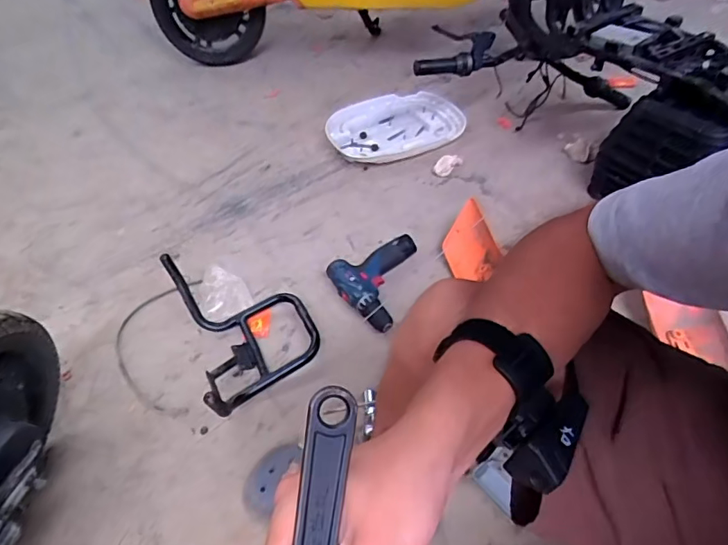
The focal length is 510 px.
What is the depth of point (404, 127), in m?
1.379
